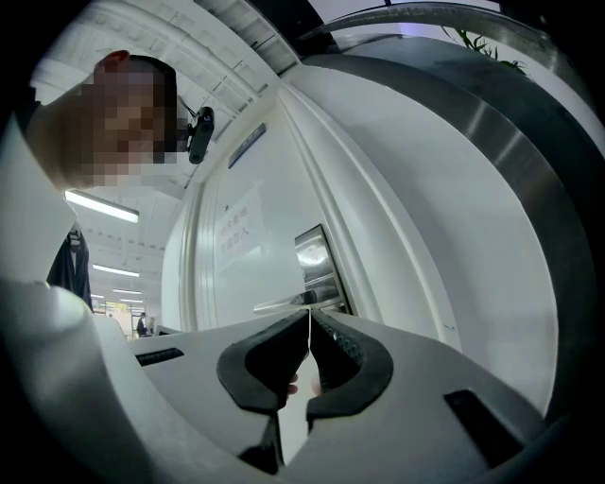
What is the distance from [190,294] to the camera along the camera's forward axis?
1.918 ft

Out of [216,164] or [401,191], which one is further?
[216,164]

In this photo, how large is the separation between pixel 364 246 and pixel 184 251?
0.905 metres

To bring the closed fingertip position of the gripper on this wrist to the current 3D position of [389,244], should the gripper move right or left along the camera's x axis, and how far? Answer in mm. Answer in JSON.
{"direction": "right", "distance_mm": 114}

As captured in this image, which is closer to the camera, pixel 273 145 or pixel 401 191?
pixel 401 191

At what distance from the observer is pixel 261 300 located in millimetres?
328

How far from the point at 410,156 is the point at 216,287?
25.67 inches

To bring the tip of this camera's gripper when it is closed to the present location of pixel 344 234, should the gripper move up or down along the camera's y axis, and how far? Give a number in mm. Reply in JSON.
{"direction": "up", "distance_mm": 61}

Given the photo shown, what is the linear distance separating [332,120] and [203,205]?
0.845 meters

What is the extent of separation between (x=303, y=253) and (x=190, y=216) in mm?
895

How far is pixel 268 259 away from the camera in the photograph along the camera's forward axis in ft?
1.120

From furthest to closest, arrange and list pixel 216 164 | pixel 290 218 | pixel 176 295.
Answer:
pixel 216 164
pixel 176 295
pixel 290 218

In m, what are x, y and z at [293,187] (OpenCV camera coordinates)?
(-0.029, -0.133, 0.349)

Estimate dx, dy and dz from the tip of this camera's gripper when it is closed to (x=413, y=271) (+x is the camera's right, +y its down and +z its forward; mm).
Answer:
(132, -17, 33)

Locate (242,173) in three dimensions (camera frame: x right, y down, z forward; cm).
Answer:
(-26.5, -28.2, 54.3)

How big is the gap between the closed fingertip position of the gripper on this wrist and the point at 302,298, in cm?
9.7

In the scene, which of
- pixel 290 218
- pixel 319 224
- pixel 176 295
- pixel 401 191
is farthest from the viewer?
pixel 176 295

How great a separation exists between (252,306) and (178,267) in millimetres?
699

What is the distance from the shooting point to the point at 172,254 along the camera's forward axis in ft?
2.860

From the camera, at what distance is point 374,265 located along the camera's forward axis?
0.176 m

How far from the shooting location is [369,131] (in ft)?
0.761

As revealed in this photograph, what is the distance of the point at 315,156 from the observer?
0.926 ft

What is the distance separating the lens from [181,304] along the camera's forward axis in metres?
0.565

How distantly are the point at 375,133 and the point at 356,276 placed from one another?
0.884 ft

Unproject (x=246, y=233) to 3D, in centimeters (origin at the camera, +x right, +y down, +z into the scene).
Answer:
(-18.1, -2.2, 42.1)

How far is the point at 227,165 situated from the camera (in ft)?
2.238

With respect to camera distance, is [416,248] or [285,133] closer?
[416,248]
